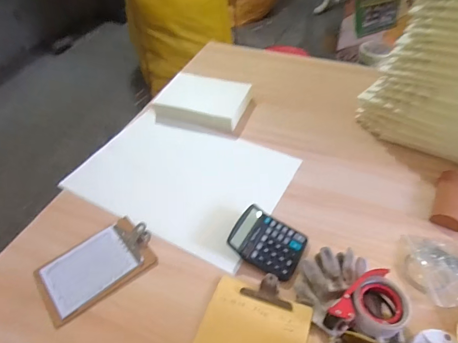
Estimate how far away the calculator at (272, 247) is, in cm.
68.7
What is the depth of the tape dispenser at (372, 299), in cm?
56.0
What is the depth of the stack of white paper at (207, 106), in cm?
105.7
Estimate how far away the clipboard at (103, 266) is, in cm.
68.2
